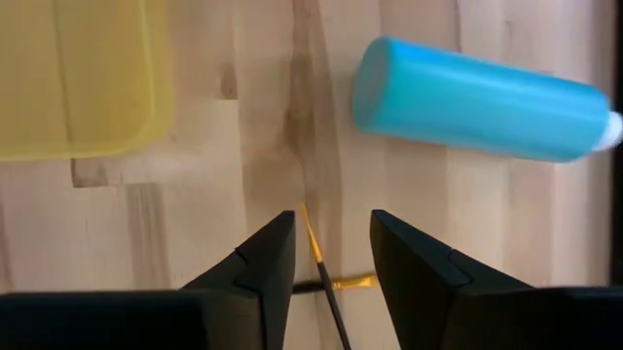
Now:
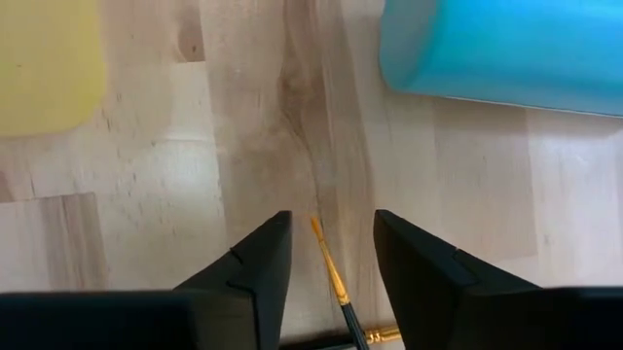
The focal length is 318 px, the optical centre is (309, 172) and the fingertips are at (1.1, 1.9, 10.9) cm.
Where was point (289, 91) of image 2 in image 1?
[291, 121]
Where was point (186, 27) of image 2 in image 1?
[225, 76]
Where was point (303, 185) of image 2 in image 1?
[296, 184]
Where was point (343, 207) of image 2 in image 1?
[322, 199]
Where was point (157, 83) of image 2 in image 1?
[204, 112]
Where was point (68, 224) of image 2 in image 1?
[143, 202]
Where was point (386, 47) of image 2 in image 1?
[357, 97]
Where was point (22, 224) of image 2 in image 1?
[114, 200]
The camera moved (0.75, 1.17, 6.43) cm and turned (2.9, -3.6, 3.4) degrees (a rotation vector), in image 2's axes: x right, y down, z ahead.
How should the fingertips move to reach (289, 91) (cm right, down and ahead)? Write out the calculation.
Same point in image 1: (291, 121)
Lens distortion: small
With the camera's turn undone = (291, 121) rotated by (-2.9, 3.6, -3.4) degrees = (309, 138)
Disparity in y = 138 - 91 = 47 px
Pixels from centre = 138 - 172 = -34 px
Depth = (focal length × move down - pixels from centre × move ahead) / disparity = (318 × 1.17 - (-34) × 6.43) / 47 = (372.06 - (-218.62)) / 47 = 590.68 / 47 = 12.6 cm
Right of the camera = (x - centre x) × depth / focal length = (289 - 309) × 12.6 / 318 = -0.8 cm
Down from the camera = (y - centre y) × depth / focal length = (91 - 172) × 12.6 / 318 = -3.2 cm
Offset = (right, down, depth) - fingertips = (-0.8, -3.2, 12.6) - (1.1, 1.9, 10.9) = (-1.9, -5.1, 1.7) cm
Would the fingertips close on that exact spot? no
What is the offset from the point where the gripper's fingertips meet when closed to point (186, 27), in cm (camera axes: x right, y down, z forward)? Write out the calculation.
Same point in image 1: (225, 76)
Lens distortion: small
With the camera's turn undone = (225, 76) rotated by (-2.9, 3.6, -3.4) degrees = (242, 99)
Disparity in y = 99 - 27 = 72 px
Pixels from centre = 99 - 172 = -73 px
Depth = (focal length × move down - pixels from centre × move ahead) / disparity = (318 × 1.17 - (-73) × 6.43) / 72 = (372.06 - (-469.39)) / 72 = 841.45 / 72 = 11.7 cm
Right of the camera = (x - centre x) × depth / focal length = (186 - 309) × 11.7 / 318 = -4.5 cm
Down from the camera = (y - centre y) × depth / focal length = (27 - 172) × 11.7 / 318 = -5.3 cm
Offset = (right, down, depth) - fingertips = (-4.5, -5.3, 11.7) - (1.1, 1.9, 10.9) = (-5.6, -7.2, 0.8) cm
Would the fingertips close on that exact spot? no
